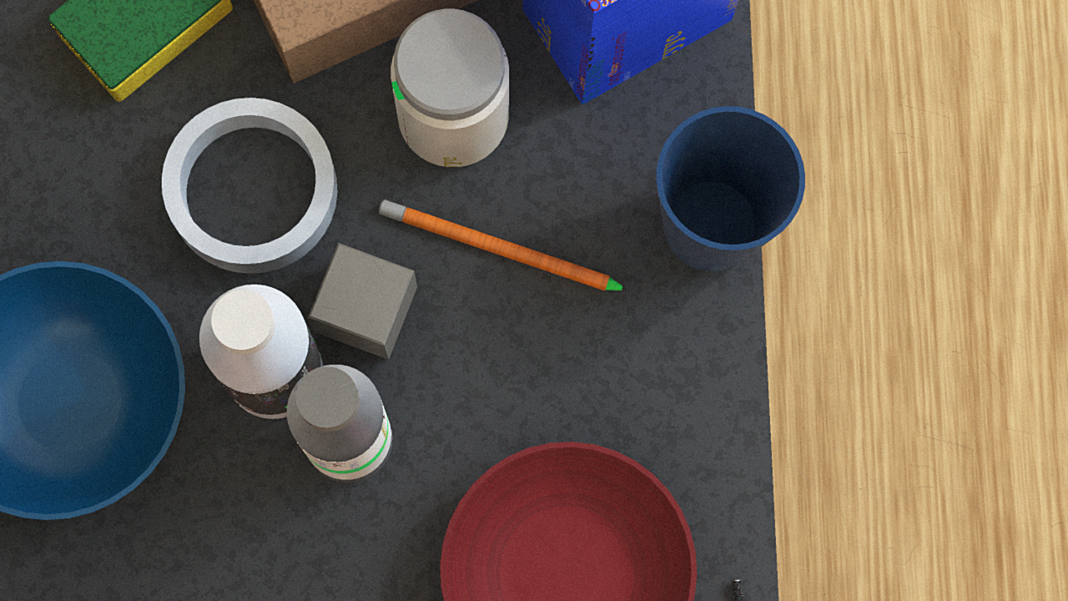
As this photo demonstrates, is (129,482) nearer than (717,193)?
Yes

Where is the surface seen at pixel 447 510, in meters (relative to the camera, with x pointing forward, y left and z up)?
(1.118, 0.048, -0.116)

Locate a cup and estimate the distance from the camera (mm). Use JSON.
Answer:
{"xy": [727, 185], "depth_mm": 1155}

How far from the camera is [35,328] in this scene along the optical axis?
112.5cm

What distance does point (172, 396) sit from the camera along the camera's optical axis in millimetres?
1098

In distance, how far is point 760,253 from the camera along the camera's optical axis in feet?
3.78

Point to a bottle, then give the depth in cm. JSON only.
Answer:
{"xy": [258, 347], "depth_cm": 99.5}

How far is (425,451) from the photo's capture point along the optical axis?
1125mm

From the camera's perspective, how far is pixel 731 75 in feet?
3.85

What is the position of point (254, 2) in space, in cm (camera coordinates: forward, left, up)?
(117.6, 16.2, 17.3)

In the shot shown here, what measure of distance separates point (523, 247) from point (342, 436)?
0.629ft

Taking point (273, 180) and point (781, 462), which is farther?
point (781, 462)

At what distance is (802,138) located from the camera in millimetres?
1934

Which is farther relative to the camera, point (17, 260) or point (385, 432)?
point (17, 260)

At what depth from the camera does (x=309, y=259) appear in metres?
1.15

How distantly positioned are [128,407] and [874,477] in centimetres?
92.6

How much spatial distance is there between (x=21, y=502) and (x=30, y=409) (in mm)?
62

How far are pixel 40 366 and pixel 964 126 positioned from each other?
108.3 cm

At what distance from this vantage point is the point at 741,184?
1.15m
